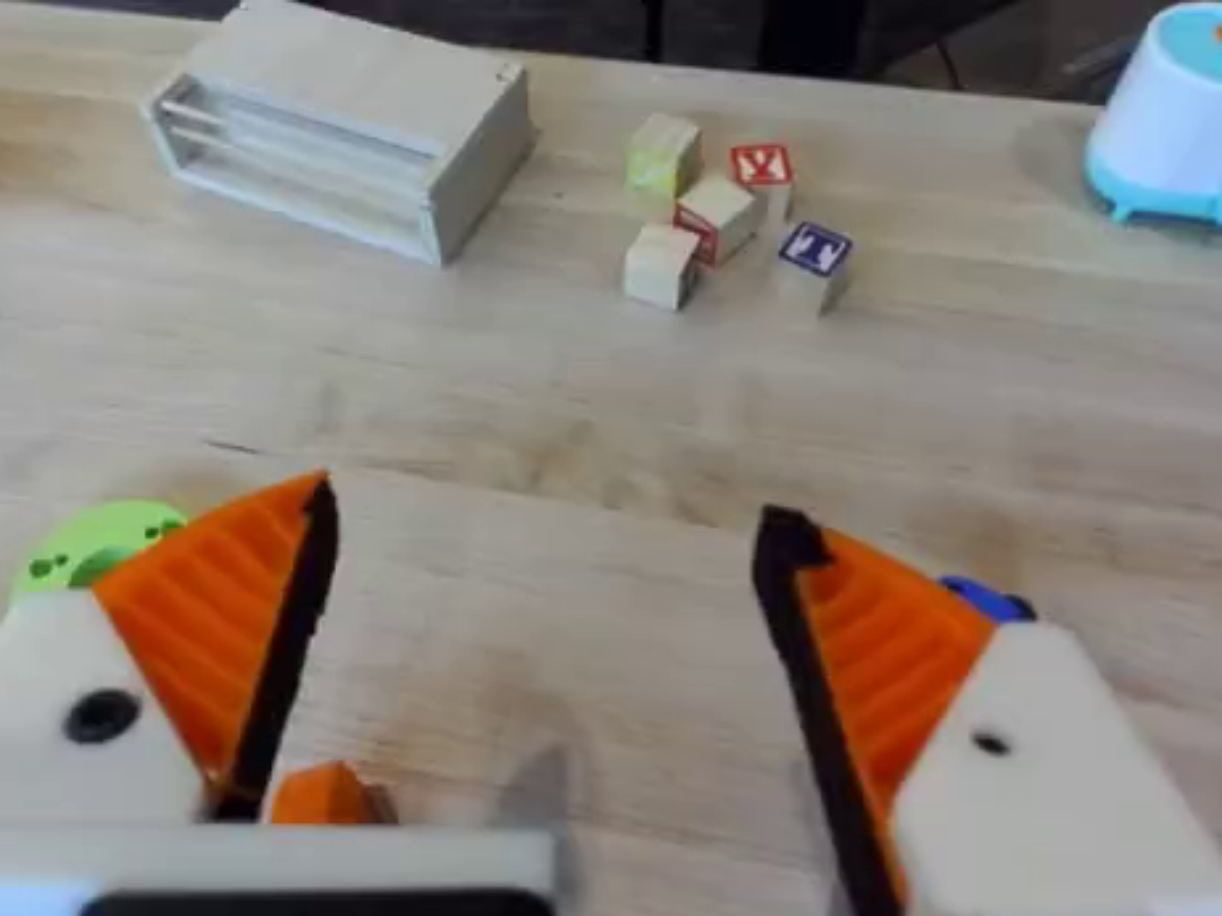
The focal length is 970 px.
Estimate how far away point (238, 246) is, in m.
0.540
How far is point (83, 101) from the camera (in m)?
0.615
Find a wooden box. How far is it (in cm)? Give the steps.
Location: (341, 120)
Endpoints: (181, 73), (509, 174)
Apparent size = √((509 - 181)² + (174 - 73)²) = 343 px
Actual size ≈ 19.2 cm
Distance = focal length · actual size / apparent size = 970 · 19.2 / 343 = 54.3 cm
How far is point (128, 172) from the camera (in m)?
0.578
